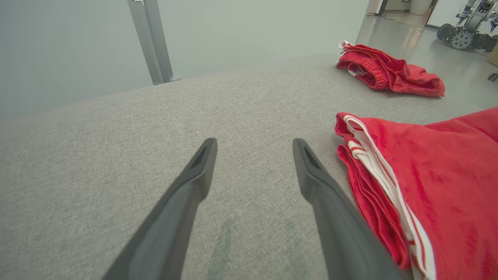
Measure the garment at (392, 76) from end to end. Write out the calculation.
Physical size ≈ 19.8 cm
Edges: (341, 55), (441, 96)
Size in pixels = √((441 − 341)² + (96 − 55)²) = 108 px
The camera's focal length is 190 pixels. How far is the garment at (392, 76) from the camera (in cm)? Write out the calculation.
Distance from the camera = focal length × physical size / size in pixels = 190 × 19.8 / 108 = 34.8 cm
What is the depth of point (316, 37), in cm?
88.8
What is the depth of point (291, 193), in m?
0.169
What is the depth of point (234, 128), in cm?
23.1
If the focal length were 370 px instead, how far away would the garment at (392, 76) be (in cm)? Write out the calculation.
Distance from the camera = focal length × physical size / size in pixels = 370 × 19.8 / 108 = 67.8 cm
